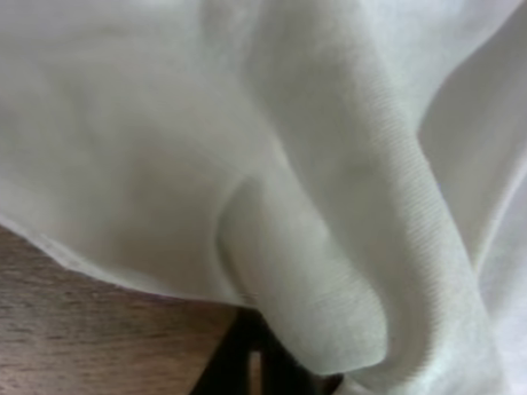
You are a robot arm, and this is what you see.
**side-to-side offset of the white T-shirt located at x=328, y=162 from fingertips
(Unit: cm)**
right 1.6

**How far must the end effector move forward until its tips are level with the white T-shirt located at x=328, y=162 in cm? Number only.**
0.8

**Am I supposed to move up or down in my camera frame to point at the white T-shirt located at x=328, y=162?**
up

